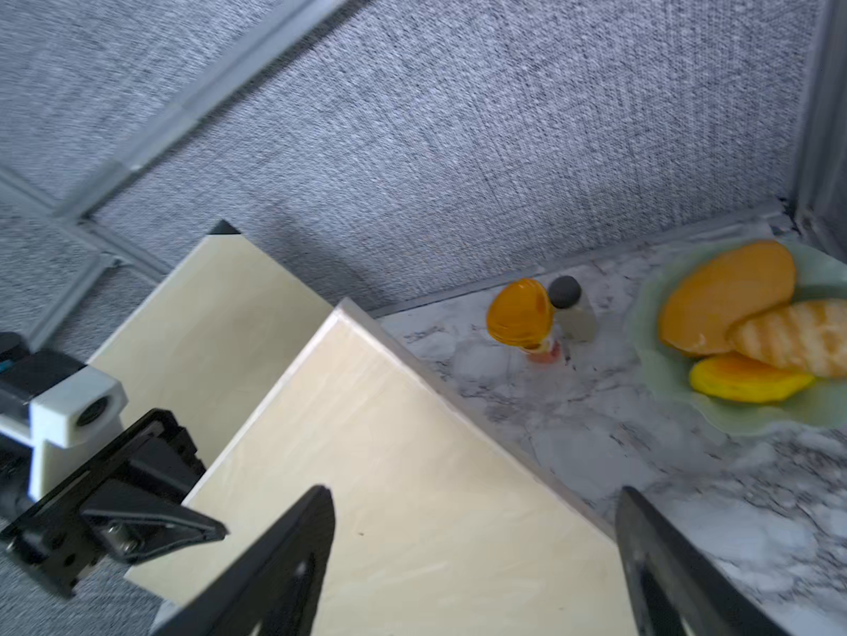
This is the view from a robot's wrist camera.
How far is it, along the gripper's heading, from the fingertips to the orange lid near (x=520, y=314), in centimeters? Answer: 36.8
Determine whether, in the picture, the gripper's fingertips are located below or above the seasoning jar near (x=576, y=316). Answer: below
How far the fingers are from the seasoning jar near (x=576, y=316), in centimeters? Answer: 42.7
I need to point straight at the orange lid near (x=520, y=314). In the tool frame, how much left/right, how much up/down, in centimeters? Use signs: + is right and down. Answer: [5.9, 13.5]
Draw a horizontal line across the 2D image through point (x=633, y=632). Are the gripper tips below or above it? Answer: above
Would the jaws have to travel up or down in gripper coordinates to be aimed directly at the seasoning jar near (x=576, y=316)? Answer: down
